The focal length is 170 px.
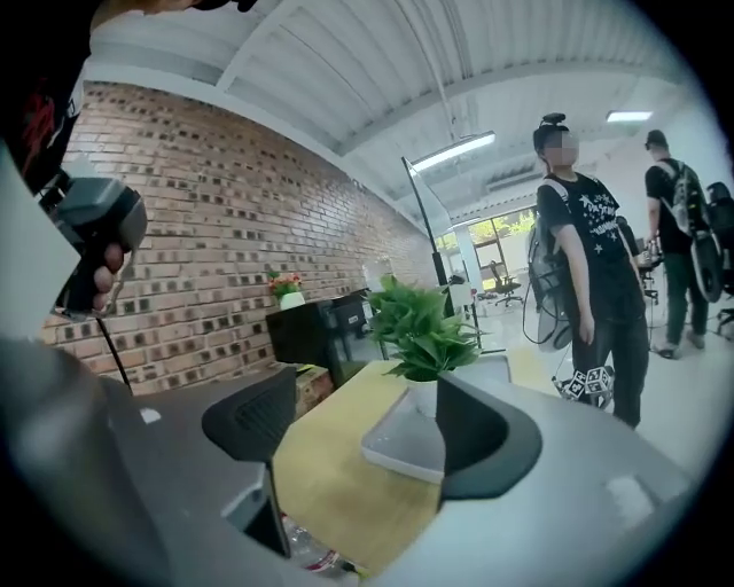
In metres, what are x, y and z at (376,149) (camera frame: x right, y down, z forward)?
(0.150, -1.948, 2.040)

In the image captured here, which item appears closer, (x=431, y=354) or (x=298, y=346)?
(x=431, y=354)

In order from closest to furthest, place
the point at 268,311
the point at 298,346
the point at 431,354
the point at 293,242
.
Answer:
the point at 431,354
the point at 298,346
the point at 268,311
the point at 293,242

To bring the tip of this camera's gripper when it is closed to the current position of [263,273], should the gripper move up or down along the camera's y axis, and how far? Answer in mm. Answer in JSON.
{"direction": "up", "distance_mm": 134}

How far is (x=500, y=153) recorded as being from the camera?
7.022 feet

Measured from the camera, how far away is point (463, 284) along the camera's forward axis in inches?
29.59

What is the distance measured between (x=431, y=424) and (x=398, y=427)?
0.214ft

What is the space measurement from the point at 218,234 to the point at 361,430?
0.965 meters

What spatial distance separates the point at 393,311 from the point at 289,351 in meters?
0.599

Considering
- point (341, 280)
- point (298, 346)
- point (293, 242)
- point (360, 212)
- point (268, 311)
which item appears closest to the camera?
point (298, 346)

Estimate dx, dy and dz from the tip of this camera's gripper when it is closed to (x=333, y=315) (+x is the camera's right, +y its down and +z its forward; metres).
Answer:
(-0.113, 0.047, 0.516)

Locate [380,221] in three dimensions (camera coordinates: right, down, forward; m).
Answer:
(0.198, -0.941, 2.339)

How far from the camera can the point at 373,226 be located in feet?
6.962

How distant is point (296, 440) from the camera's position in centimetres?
30.4

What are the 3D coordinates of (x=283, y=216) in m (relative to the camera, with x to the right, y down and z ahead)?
(-0.534, -0.472, 1.017)

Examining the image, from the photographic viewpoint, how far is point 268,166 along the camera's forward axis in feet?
3.134

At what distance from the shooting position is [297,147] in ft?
4.019

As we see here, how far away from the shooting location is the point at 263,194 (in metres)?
0.903

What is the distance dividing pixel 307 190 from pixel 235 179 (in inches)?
23.52

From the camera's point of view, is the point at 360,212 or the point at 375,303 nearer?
the point at 375,303

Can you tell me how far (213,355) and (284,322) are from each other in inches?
13.49

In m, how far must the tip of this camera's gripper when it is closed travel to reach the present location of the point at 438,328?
0.213

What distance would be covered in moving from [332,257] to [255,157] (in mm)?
908

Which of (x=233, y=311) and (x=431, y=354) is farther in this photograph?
(x=233, y=311)

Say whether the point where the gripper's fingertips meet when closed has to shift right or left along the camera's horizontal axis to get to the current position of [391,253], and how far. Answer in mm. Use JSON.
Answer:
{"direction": "right", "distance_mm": 372}

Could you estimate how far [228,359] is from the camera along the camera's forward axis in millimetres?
600

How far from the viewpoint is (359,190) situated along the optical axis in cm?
203.5
